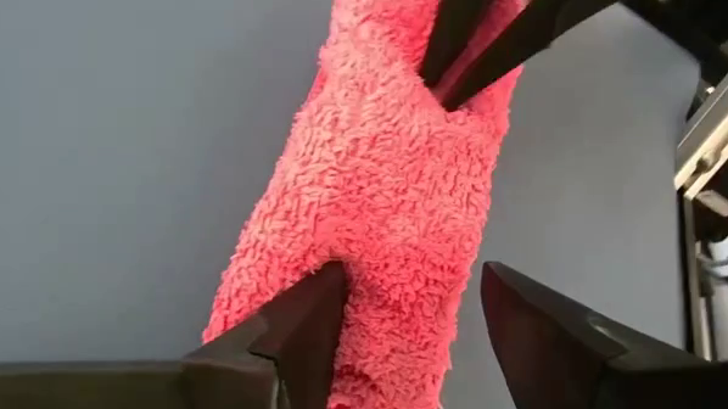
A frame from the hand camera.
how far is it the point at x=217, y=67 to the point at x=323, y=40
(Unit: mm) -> 41
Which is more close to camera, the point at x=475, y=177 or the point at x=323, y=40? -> point at x=475, y=177
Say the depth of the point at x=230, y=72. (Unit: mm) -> 128
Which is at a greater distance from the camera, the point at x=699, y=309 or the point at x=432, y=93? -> point at x=699, y=309
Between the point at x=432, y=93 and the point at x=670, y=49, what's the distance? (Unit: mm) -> 209
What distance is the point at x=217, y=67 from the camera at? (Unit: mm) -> 127
